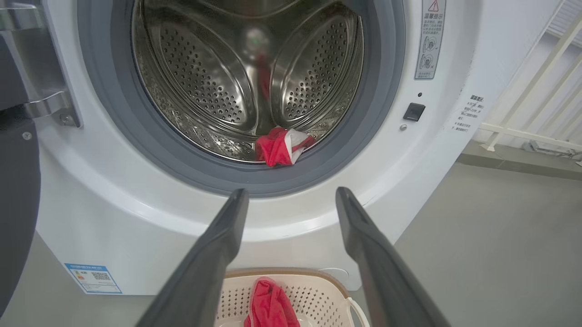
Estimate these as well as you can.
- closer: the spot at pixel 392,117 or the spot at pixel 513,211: spot at pixel 392,117
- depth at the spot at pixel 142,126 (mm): 257
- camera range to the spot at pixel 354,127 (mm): 297
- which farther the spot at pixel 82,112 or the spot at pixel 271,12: spot at pixel 271,12
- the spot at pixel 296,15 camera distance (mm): 476
